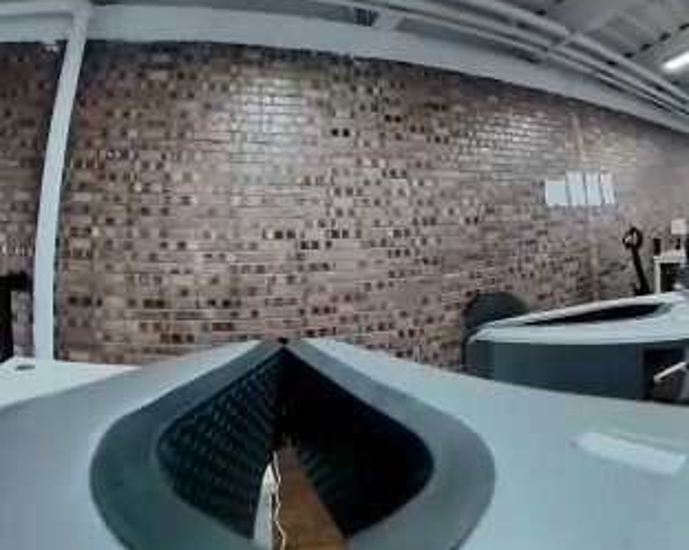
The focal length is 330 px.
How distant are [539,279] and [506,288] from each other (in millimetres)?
367

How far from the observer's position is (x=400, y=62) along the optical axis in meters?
1.951

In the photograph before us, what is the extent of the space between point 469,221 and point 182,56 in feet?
6.849

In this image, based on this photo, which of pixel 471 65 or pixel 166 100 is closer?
pixel 166 100

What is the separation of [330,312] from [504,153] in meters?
1.714

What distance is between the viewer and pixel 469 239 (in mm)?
2215

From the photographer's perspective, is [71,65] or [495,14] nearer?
[71,65]

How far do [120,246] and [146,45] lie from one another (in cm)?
117.0

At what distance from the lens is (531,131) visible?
2.416 metres

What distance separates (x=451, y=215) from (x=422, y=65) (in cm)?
105.8

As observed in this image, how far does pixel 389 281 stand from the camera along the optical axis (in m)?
2.016

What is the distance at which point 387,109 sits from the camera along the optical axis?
1.935 meters

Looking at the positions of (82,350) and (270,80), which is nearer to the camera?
(82,350)

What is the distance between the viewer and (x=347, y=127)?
1.848 m

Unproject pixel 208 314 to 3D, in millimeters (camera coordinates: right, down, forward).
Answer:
(-687, 227, 1665)

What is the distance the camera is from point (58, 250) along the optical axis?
1.345m

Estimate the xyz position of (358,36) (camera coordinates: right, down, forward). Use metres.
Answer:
(0.147, -1.531, 1.823)

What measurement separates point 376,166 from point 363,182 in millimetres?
134

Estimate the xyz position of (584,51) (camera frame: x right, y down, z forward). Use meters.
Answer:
(2.117, -1.689, 2.158)

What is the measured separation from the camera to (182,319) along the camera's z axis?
1.619 m

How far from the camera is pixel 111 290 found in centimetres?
147.2
